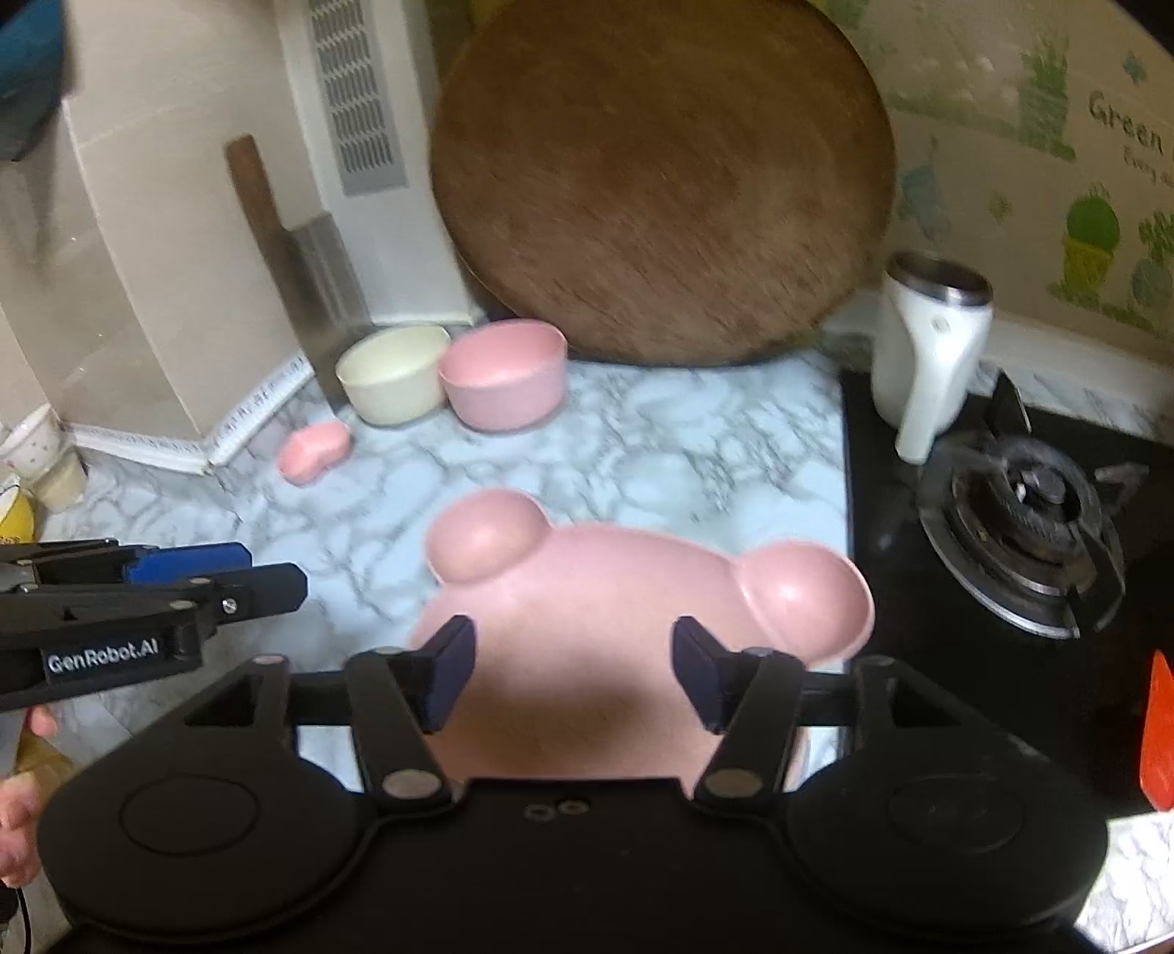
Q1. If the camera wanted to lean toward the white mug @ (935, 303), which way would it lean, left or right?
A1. Right.

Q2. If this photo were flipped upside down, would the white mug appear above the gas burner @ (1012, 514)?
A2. No.

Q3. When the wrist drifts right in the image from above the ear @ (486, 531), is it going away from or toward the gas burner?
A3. Toward.

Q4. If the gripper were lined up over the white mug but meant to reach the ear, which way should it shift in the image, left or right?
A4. Left.

